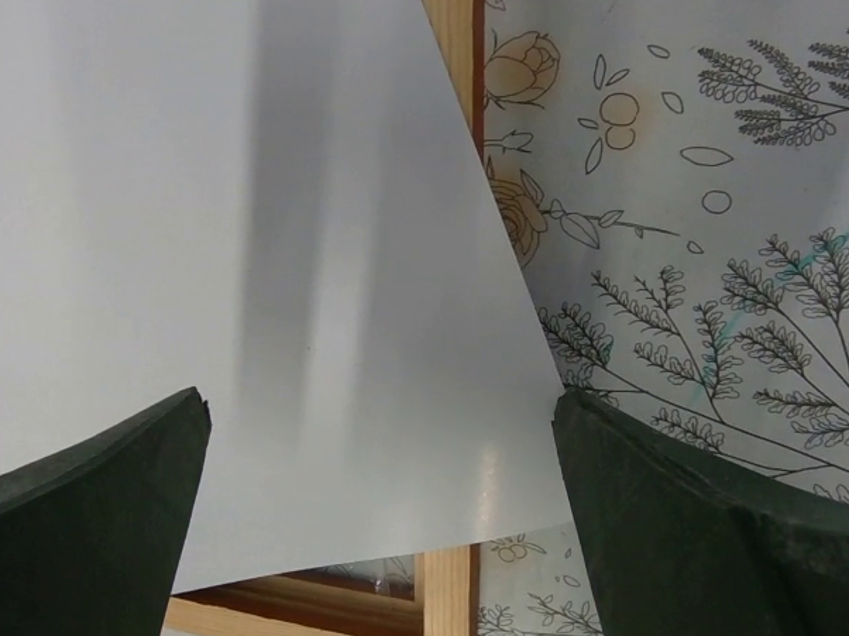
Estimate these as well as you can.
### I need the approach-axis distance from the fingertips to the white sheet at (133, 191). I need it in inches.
3.0 in.

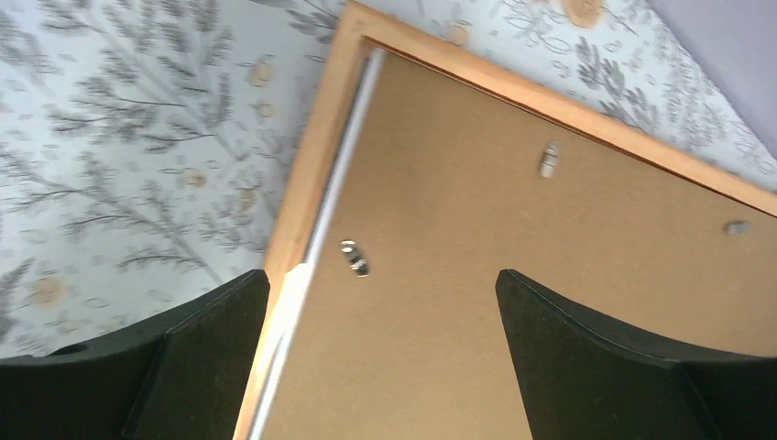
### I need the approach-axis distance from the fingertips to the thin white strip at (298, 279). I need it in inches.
1.7 in.

